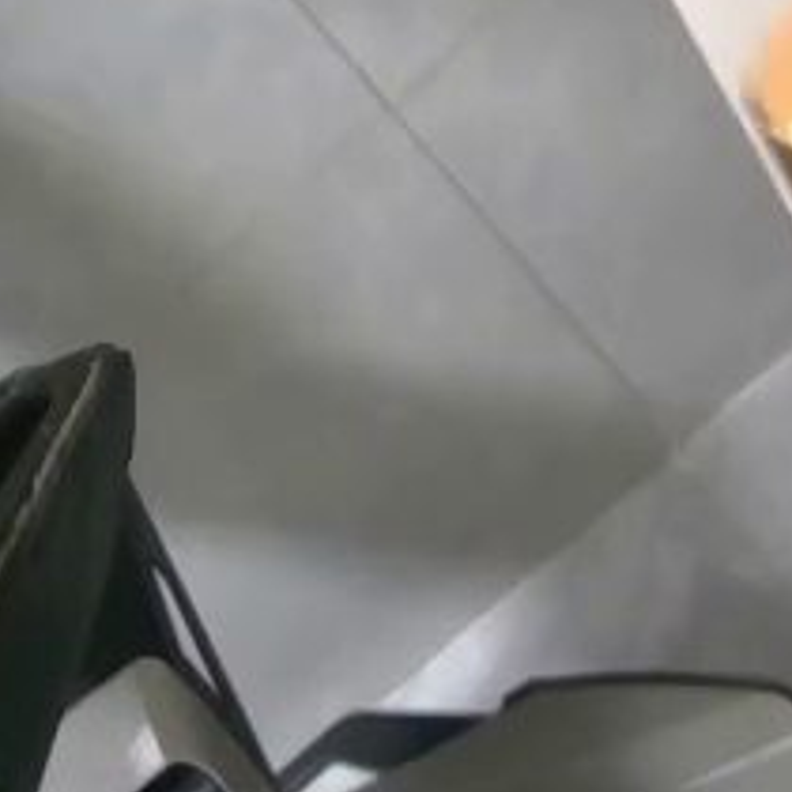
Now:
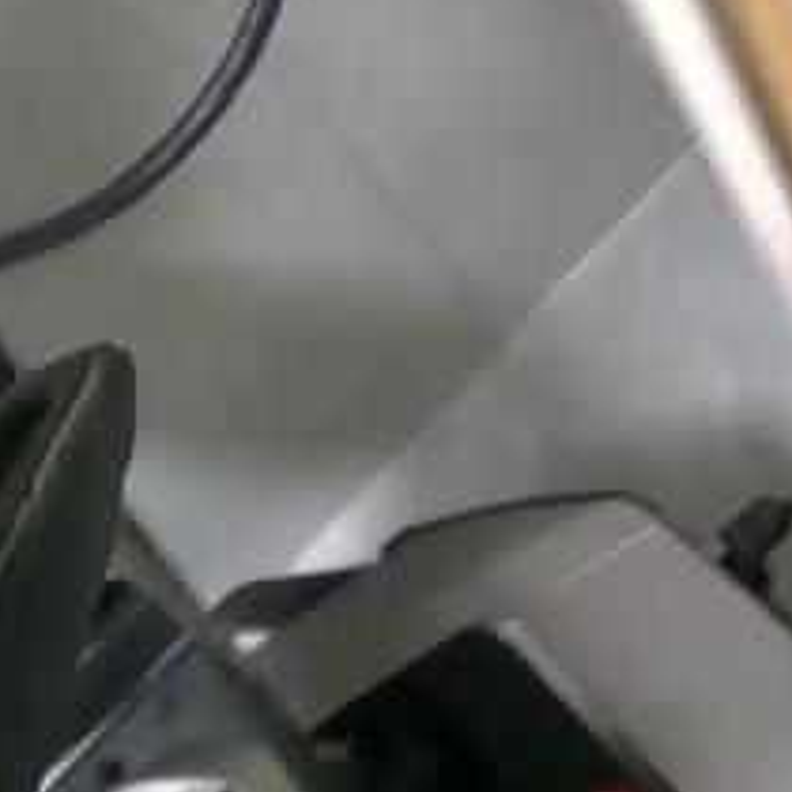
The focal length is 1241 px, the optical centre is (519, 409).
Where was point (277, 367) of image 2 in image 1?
[419, 470]
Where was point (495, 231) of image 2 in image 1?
[667, 342]
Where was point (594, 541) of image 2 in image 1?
[740, 737]
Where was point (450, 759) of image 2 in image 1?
out of view
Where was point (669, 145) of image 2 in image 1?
out of view
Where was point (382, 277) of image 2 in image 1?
[539, 383]
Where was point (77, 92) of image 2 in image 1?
[227, 180]
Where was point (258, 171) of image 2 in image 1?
[413, 269]
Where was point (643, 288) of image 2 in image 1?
out of view
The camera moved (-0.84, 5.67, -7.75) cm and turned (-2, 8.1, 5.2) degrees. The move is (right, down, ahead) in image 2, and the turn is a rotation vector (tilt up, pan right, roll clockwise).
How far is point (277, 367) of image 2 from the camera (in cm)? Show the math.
Same point in image 1: (419, 470)
Lens distortion: small
Corrected for the turn = (419, 470) rotated by (2, -8.1, -5.2) degrees = (244, 445)
Disparity in y = 445 - 367 = 78 px
Pixels from centre = 445 - 409 = 36 px
Depth = (focal length * move down - pixels from centre * move ahead) / disparity = (1241 * 5.67 - 36 * (-7.75)) / 78 = (7036.47 - (-279)) / 78 = 7315.47 / 78 = 93.8 cm
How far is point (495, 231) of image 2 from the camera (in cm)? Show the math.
Same point in image 1: (667, 342)
Lens distortion: small
Corrected for the turn = (667, 342) rotated by (2, -8.1, -5.2) degrees = (483, 294)
Disparity in y = 294 - 231 = 63 px
Pixels from centre = 294 - 409 = -115 px
Depth = (focal length * move down - pixels from centre * move ahead) / disparity = (1241 * 5.67 - (-115) * (-7.75)) / 63 = (7036.47 - 891.25) / 63 = 6145.22 / 63 = 97.5 cm
